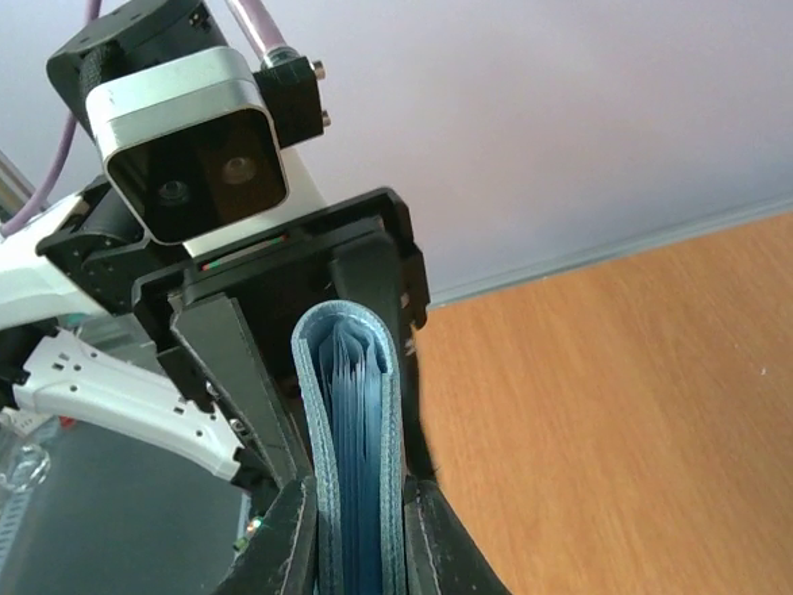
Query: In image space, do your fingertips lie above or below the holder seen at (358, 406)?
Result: below
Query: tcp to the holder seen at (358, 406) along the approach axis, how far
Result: 1.0 centimeters
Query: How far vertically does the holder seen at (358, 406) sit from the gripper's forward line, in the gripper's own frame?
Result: 1.5 centimeters up
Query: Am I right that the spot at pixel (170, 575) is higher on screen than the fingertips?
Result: no
